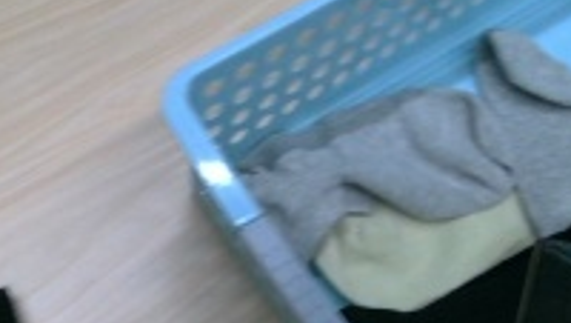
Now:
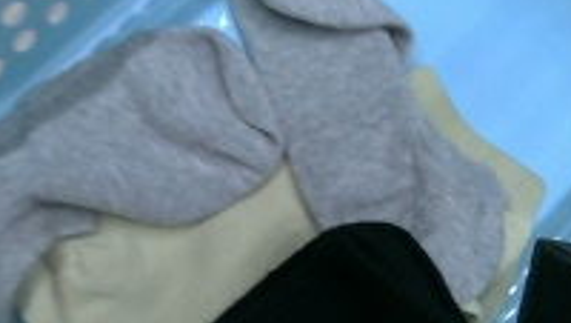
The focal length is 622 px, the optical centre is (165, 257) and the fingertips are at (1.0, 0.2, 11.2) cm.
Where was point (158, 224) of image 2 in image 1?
[418, 216]
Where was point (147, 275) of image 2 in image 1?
[404, 251]
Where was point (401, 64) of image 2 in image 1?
out of view
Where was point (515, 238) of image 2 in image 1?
out of view
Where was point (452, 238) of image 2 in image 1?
out of view
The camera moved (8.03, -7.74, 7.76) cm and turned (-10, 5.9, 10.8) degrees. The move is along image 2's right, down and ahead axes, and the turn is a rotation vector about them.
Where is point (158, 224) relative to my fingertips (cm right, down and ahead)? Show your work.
Same point in image 1: (418, 216)
Lens distortion: small
Without the rotation = (418, 216) rotated by (10, -5.9, -10.8) degrees = (331, 67)
Shift in x = 331 - 158 = 173 px
Pixels from centre = 331 - 165 = 166 px
Depth = (focal length × move right - pixels from centre × move ahead) / shift = (622 × 8.03 - 166 × 7.76) / 173 = (4994.66 - 1288.16) / 173 = 3706.5 / 173 = 21.4 cm
Right of the camera = (x - centre x) × depth / focal length = (158 - 165) × 21.4 / 622 = -0.2 cm
Down from the camera = (y - centre y) × depth / focal length = (224 - 257) × 21.4 / 622 = -1.1 cm
From the fingertips = (right, down, depth) - fingertips = (-0.2, -1.1, 21.4) - (1.0, 0.2, 11.2) = (-1.2, -1.3, 10.2) cm
Between the fingers? no
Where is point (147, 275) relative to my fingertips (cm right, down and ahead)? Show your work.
Same point in image 1: (404, 251)
Lens distortion: small
Without the rotation = (404, 251) rotated by (10, -5.9, -10.8) degrees = (322, 105)
Shift in x = 322 - 147 = 175 px
Pixels from centre = 322 - 165 = 157 px
Depth = (focal length × move right - pixels from centre × move ahead) / shift = (622 × 8.03 - 157 × 7.76) / 175 = (4994.66 - 1218.32) / 175 = 3776.34 / 175 = 21.6 cm
Right of the camera = (x - centre x) × depth / focal length = (147 - 165) × 21.6 / 622 = -0.6 cm
Down from the camera = (y - centre y) × depth / focal length = (275 - 257) × 21.6 / 622 = 0.6 cm
From the fingertips = (right, down, depth) - fingertips = (-0.6, 0.6, 21.6) - (1.0, 0.2, 11.2) = (-1.6, 0.4, 10.4) cm
Between the fingers? no
